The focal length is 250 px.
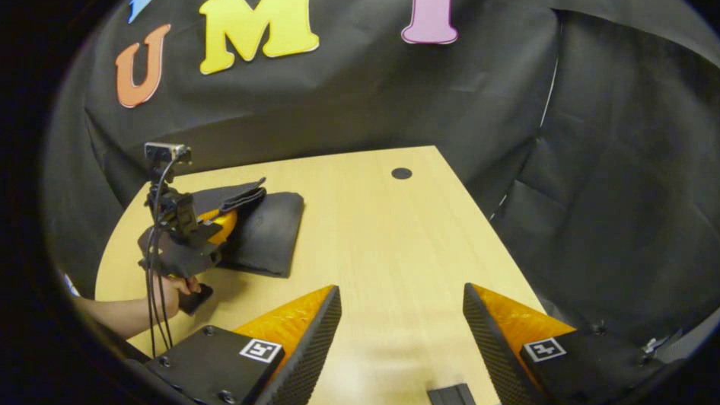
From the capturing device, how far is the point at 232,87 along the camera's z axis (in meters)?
0.434

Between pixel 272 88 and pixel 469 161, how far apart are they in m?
0.554

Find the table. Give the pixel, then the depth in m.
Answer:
[386, 230], 0.461 m

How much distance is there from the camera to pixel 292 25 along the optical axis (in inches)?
14.05

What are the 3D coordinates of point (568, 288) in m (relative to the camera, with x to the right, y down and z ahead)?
(0.837, 0.433, 0.684)

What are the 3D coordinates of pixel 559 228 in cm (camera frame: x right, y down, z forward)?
(73.8, 12.4, 68.9)

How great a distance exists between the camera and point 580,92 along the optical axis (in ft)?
1.394

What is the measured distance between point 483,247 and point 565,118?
1.830 ft

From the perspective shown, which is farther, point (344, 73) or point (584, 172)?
point (584, 172)

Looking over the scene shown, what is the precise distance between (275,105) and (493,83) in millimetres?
520

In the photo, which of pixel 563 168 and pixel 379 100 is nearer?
pixel 379 100

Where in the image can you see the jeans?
(238, 195)

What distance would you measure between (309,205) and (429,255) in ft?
0.879

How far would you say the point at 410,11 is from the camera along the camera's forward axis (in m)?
0.343

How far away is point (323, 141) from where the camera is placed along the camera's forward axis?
56.1 cm

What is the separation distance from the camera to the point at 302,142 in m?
0.559

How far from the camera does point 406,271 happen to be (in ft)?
1.260

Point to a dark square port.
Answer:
(452,402)

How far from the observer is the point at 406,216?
0.486 metres
